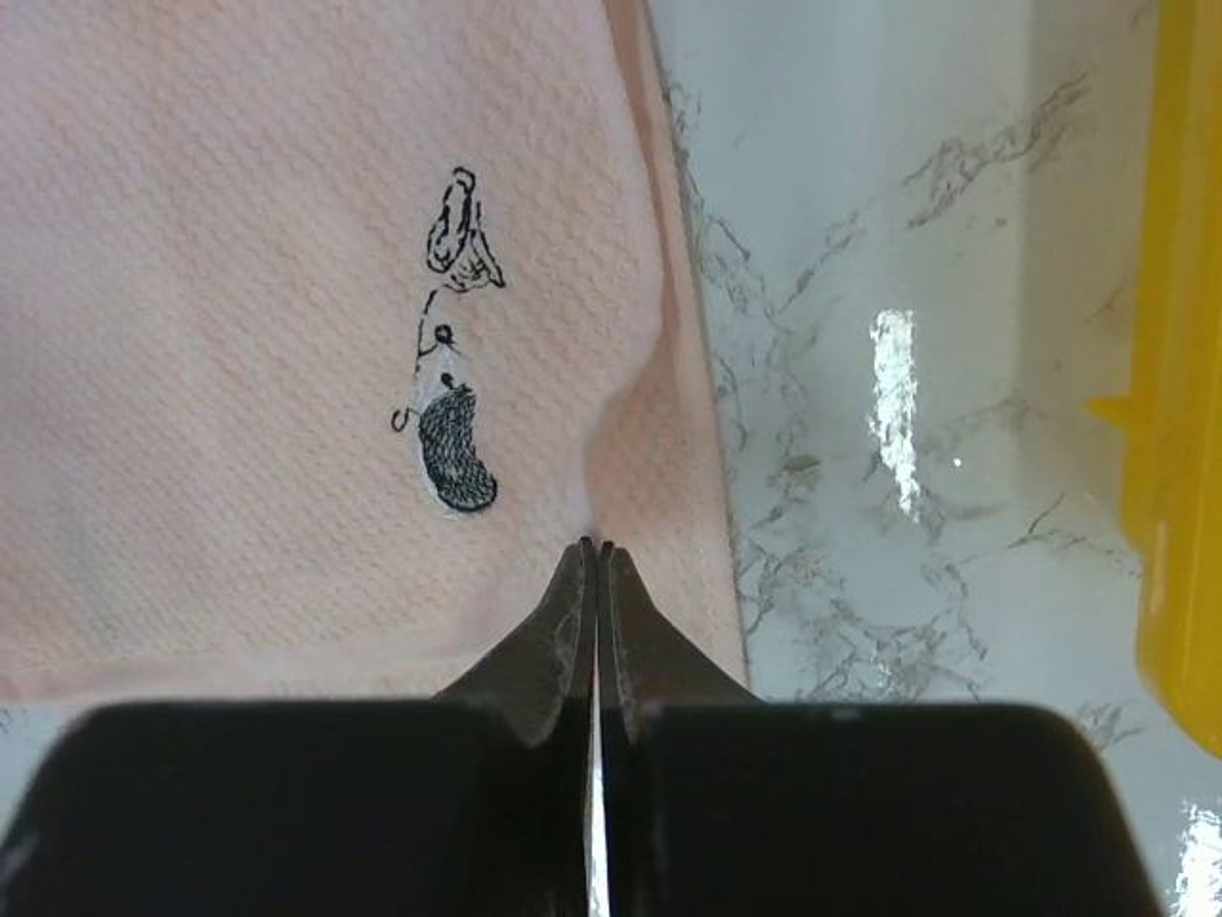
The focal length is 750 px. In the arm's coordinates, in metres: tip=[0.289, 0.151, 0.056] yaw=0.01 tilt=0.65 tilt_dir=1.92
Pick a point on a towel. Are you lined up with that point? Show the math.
Towel: pixel (350, 316)
Spot straight below the gripper: (640, 501)
Offset right in the image ≈ -0.076 m
Offset up in the image ≈ 0.045 m
Image right, in the arm's axes = (cos(yaw), sin(yaw)) = (cos(0.01), sin(0.01)) = (1.000, 0.010)
Image up, in the arm's axes = (-sin(yaw), cos(yaw)) = (-0.010, 1.000)
Move = offset right × image right + offset up × image up = -0.076 × (1.000, 0.010) + 0.045 × (-0.010, 1.000) = (-0.076, 0.044) m
Goal = tip + move = (0.289, 0.151) + (-0.076, 0.044) = (0.213, 0.195) m
Distance to move = √((-0.076)² + 0.044²) = 0.088 m
Lined up (within 0.02 m)? 0.088 ≥ 0.02, so no
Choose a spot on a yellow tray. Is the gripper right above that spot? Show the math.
Yellow tray: pixel (1169, 415)
Spot straight below the gripper: (640, 501)
Offset right in the image ≈ 0.091 m
Offset up in the image ≈ 0.036 m
Image right, in the arm's axes = (cos(yaw), sin(yaw)) = (cos(0.01), sin(0.01)) = (1.000, 0.010)
Image up, in the arm's axes = (-sin(yaw), cos(yaw)) = (-0.010, 1.000)
Move = offset right × image right + offset up × image up = 0.091 × (1.000, 0.010) + 0.036 × (-0.010, 1.000) = (0.091, 0.037) m
Goal = tip + move = (0.289, 0.151) + (0.091, 0.037) = (0.380, 0.188) m
Distance to move = √(0.091² + 0.037²) = 0.098 m
Lined up (within 0.02 m)? 0.098 ≥ 0.02, so no
